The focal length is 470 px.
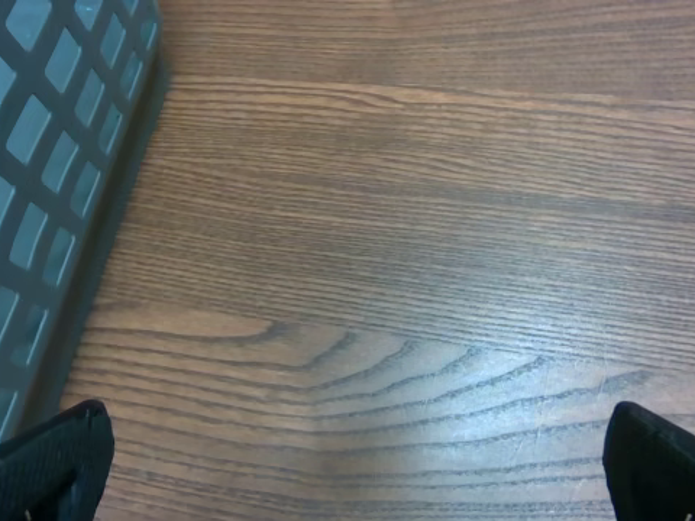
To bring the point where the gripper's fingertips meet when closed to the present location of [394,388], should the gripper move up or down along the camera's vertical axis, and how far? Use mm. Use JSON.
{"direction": "down", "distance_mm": 28}

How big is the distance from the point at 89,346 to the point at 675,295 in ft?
0.994

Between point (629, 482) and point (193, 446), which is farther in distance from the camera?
point (193, 446)

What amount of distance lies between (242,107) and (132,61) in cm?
7.2

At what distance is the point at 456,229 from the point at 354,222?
57 mm

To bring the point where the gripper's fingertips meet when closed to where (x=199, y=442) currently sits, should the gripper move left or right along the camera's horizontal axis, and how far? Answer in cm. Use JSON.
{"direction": "left", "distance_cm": 7.2}

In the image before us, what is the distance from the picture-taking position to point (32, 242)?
18.8 cm

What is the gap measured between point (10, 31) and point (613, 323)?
0.278 m

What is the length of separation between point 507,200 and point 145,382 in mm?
215

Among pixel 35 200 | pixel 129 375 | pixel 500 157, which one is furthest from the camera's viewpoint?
pixel 500 157

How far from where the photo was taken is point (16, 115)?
170 millimetres

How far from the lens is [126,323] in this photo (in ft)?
0.832

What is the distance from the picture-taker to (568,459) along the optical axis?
20.7 cm

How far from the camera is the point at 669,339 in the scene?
0.222m

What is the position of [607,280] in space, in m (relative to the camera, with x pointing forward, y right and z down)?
(0.236, 0.132, 0.010)

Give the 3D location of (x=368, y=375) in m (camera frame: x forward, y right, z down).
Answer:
(0.230, 0.010, 0.056)

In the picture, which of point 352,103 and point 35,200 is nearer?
point 35,200

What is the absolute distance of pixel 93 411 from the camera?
0.089m

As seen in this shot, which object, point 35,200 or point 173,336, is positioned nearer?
point 35,200

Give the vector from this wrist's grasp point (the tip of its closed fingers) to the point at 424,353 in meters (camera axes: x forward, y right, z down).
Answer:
(0.136, 0.038, 0.012)

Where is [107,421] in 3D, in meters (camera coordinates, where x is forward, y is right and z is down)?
(0.096, -0.049, 0.033)

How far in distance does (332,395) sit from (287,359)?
2.9 cm

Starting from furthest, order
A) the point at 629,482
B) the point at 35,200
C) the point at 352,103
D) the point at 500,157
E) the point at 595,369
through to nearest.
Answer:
1. the point at 352,103
2. the point at 500,157
3. the point at 595,369
4. the point at 35,200
5. the point at 629,482

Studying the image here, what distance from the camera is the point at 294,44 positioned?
1.054 feet

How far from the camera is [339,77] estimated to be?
306 mm

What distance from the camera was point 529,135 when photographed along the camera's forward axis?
0.899 feet

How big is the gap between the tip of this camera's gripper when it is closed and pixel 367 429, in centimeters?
13.4
